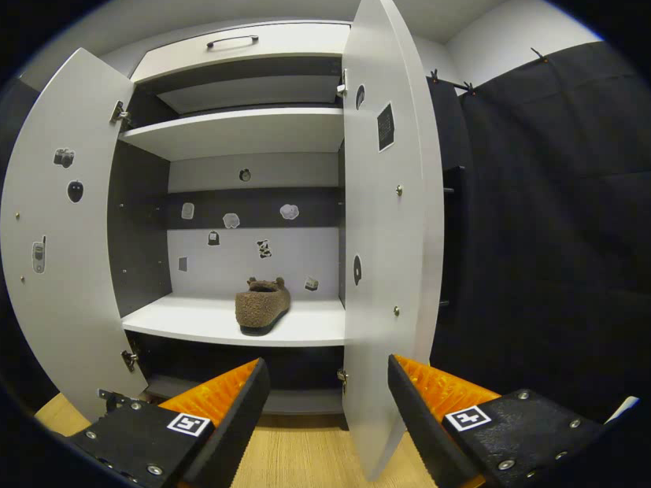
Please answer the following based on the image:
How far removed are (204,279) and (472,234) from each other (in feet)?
3.247

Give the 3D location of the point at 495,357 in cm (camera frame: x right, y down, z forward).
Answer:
(68.9, 52.3, 74.9)

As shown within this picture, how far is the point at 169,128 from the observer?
0.409 metres

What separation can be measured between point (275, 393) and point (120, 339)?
16.43 inches

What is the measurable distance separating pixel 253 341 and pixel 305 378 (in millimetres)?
290

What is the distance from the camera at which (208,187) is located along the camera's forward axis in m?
0.657

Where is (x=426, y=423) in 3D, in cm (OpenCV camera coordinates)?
(4.1, 8.2, 7.0)

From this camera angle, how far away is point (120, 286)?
42.9 cm

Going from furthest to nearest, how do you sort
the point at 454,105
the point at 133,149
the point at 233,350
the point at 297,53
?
the point at 454,105 > the point at 233,350 > the point at 133,149 > the point at 297,53

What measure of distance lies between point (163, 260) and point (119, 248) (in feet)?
0.704

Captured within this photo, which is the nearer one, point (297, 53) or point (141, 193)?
point (297, 53)

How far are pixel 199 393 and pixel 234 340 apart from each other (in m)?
0.388

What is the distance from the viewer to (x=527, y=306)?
0.665m

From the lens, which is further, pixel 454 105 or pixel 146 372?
pixel 454 105

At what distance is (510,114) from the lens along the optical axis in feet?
2.250

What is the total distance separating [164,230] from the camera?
65.6 centimetres

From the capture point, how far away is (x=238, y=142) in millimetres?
553

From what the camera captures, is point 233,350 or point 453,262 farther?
point 453,262

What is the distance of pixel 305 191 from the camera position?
0.680m

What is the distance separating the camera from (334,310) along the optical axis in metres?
0.606

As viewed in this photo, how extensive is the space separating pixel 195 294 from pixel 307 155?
1.880 feet

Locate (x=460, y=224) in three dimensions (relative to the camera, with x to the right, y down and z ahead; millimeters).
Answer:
(535, -85, 890)

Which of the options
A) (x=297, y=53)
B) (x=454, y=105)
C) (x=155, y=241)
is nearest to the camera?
(x=297, y=53)
